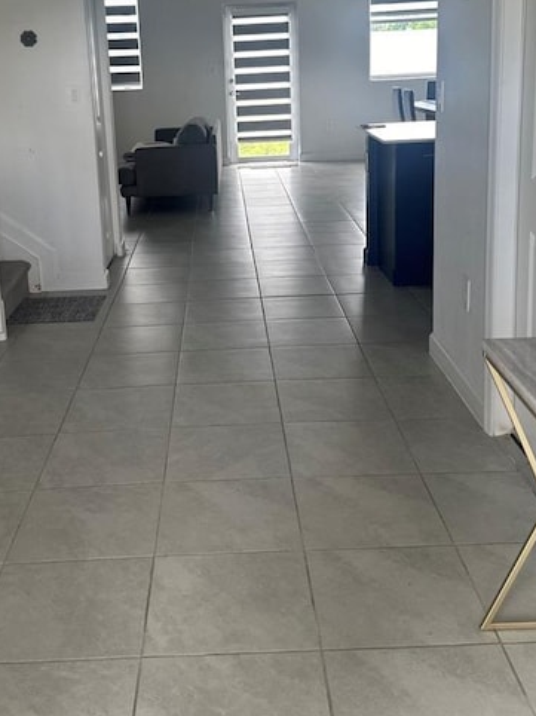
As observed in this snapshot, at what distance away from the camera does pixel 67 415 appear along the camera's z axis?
3639 mm

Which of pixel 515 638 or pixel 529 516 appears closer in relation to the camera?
pixel 515 638

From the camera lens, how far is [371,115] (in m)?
10.8

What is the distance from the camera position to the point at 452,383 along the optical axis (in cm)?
383

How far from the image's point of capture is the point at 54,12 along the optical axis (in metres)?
4.98

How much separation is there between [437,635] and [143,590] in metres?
0.79

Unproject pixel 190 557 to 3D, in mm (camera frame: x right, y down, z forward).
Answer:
(-227, 574, 2623)

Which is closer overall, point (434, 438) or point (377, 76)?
point (434, 438)

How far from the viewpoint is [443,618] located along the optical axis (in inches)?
92.0

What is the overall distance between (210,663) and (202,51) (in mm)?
9513

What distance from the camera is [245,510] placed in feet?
9.43

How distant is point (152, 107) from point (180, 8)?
50.3 inches

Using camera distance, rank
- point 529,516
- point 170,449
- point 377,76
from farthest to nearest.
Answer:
point 377,76 > point 170,449 > point 529,516

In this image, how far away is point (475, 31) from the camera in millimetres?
3213

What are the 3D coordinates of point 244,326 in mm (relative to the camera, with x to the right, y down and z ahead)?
(-130, -178, 4718)

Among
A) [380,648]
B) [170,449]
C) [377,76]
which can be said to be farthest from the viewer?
[377,76]

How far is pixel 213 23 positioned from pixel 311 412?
8.14 metres

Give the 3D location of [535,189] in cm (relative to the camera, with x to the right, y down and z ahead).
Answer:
(90, -57, 293)

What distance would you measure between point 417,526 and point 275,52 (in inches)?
354

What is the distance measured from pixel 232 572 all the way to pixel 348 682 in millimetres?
525

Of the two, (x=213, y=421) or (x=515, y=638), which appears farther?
(x=213, y=421)

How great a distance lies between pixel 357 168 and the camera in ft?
33.7

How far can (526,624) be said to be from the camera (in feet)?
7.51
